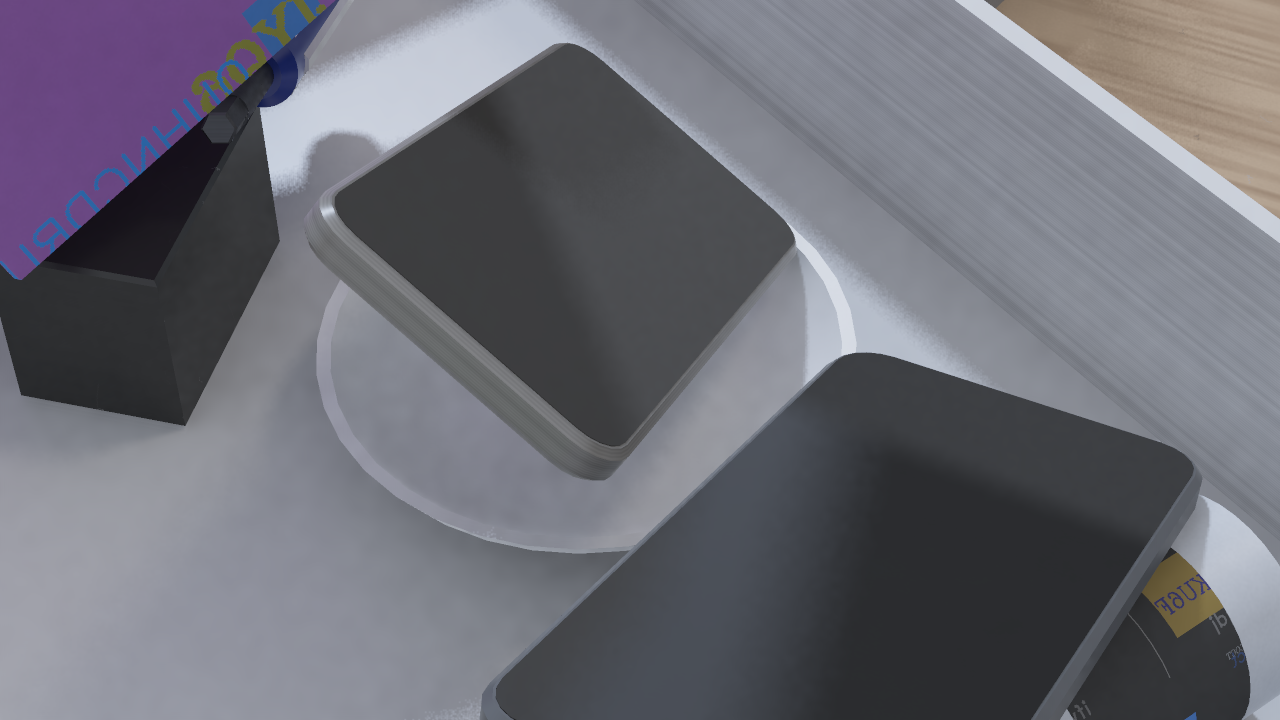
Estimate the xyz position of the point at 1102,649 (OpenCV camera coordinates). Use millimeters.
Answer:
(77, 48, 424)

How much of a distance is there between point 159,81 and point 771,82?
0.166m

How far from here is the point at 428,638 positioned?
0.511 meters

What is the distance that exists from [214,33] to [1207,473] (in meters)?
0.226

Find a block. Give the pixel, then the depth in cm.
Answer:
(148, 283), 52.1 cm

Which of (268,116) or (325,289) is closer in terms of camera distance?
(325,289)

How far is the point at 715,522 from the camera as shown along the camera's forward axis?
434 mm

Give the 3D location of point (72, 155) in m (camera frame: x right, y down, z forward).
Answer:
(-0.113, -0.041, 0.505)

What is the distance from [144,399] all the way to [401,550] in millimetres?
68

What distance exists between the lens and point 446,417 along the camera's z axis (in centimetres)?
54.8

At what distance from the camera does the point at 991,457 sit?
46.8cm

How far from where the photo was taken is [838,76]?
0.589 metres

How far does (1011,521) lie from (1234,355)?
8.9 cm

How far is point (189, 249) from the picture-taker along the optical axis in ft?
1.755

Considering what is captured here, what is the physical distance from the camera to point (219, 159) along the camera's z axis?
0.547 m

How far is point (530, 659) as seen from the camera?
1.280 feet

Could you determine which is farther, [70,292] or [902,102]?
[902,102]

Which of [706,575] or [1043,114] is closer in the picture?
[706,575]
